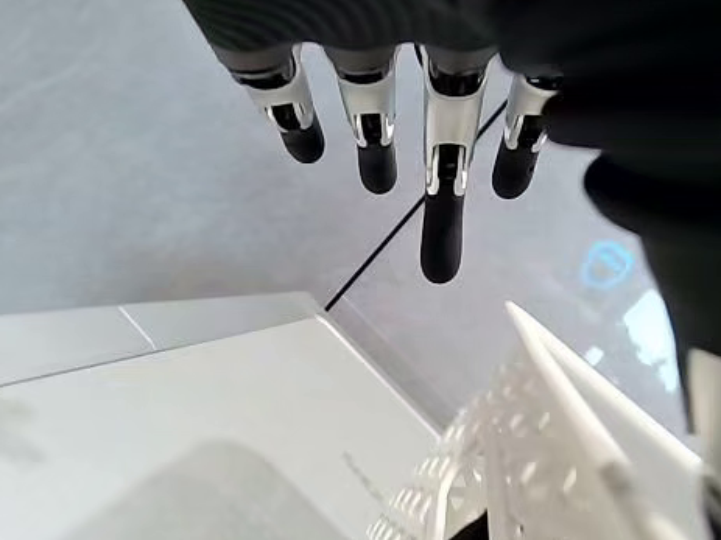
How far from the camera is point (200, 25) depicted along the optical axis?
4.06 inches

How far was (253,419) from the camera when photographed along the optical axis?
30.7cm

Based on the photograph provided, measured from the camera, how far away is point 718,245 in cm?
6.0

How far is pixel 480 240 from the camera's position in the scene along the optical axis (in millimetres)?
461

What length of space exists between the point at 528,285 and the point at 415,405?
158 mm

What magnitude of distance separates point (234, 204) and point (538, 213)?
11.77 inches

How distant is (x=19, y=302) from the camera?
0.542 m

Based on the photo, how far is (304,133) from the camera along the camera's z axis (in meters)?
0.165

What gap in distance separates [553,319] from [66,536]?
0.388 m

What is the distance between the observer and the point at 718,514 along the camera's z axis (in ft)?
0.191

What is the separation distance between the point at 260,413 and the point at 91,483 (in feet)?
0.372

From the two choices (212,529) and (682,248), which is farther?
(212,529)

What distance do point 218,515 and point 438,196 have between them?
0.585ft

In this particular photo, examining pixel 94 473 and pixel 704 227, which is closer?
pixel 704 227

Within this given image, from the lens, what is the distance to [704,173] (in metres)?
0.058

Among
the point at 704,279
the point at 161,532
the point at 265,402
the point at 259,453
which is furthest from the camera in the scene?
the point at 265,402

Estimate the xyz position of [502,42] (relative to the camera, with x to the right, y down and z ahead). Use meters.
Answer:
(0.021, -0.033, 0.069)

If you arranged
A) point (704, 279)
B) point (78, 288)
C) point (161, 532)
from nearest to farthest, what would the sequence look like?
point (704, 279) → point (161, 532) → point (78, 288)

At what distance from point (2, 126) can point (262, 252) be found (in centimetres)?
30.4

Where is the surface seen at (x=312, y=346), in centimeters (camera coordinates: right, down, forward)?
(-4.1, 6.7, 43.9)

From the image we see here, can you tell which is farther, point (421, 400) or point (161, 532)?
point (421, 400)

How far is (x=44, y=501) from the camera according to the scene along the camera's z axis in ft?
0.635

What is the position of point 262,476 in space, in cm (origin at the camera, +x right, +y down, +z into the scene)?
(-5.1, 11.0, 26.9)
